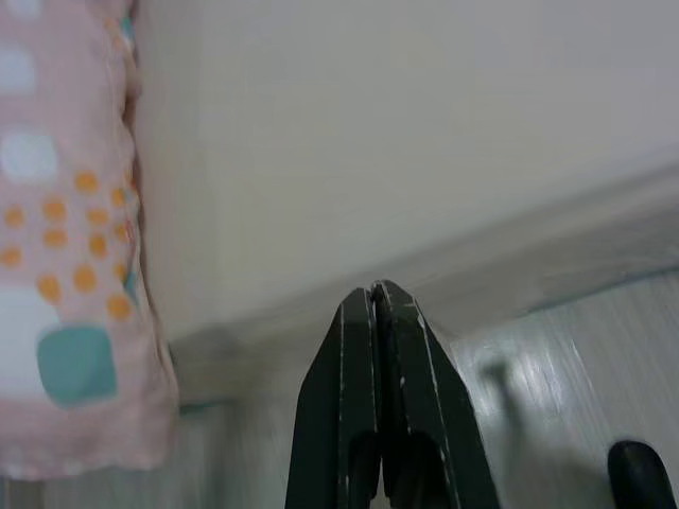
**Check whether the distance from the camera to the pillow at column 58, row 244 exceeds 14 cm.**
Yes

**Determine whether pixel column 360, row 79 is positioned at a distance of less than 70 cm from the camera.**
Yes

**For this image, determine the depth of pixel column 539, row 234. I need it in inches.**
Approx. 12.5 in

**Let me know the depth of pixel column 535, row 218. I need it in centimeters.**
Approx. 31.3 cm

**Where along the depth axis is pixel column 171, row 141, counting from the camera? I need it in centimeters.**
Approx. 38.2 cm

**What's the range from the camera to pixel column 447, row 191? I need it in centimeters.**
Approx. 32.5 cm

